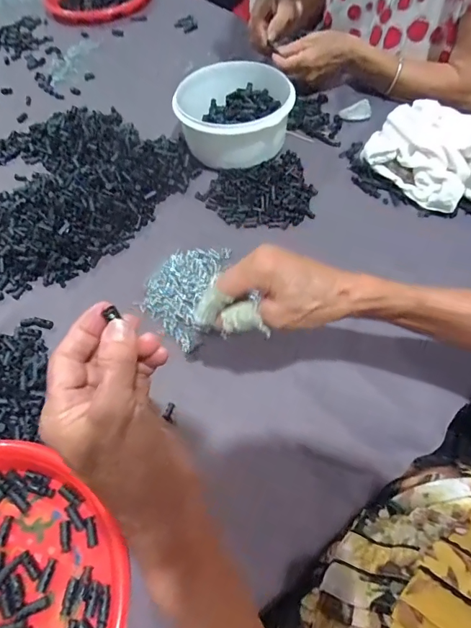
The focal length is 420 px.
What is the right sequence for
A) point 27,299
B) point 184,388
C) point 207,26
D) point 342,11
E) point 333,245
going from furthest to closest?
point 207,26, point 342,11, point 333,245, point 27,299, point 184,388

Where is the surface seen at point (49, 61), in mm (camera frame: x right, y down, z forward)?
(-355, -479, 818)

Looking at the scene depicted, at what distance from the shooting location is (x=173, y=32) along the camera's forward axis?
0.851 m

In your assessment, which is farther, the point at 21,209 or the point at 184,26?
the point at 184,26

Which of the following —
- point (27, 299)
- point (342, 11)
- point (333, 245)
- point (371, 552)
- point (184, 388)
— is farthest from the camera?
point (342, 11)

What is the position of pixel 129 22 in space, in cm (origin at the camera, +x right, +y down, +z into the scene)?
(-21.6, -59.4, 88.3)

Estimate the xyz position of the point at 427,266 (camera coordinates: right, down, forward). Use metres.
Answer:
(0.248, -0.060, 0.544)

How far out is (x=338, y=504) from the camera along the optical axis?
36.1 cm

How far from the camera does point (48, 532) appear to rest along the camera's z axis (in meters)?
0.348

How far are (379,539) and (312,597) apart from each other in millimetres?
68

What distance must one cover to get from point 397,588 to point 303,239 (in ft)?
1.294

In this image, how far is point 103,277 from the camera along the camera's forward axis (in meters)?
0.509

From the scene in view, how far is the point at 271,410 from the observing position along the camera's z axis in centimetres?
41.1

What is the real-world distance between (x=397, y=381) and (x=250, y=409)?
14.9cm

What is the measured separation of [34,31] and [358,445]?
1028 millimetres

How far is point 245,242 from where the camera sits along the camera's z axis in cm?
55.1

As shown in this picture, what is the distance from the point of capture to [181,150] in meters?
0.603

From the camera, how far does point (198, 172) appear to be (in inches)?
23.70

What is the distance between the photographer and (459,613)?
0.716 feet

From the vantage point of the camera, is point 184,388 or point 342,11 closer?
point 184,388

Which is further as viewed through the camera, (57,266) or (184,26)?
(184,26)

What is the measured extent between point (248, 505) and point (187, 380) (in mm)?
135

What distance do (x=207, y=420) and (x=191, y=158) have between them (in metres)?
0.391
